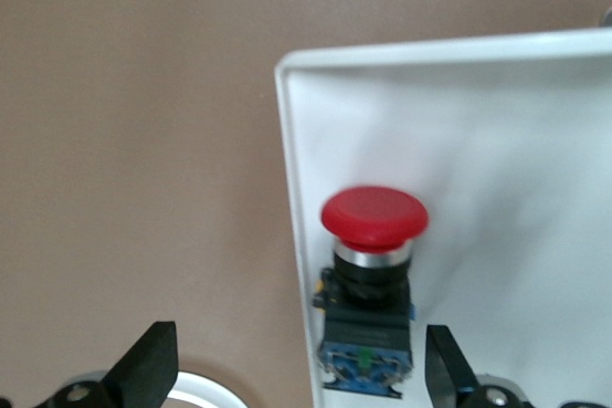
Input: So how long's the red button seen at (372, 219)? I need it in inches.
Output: about 1.5 inches
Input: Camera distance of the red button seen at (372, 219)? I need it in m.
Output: about 0.150 metres
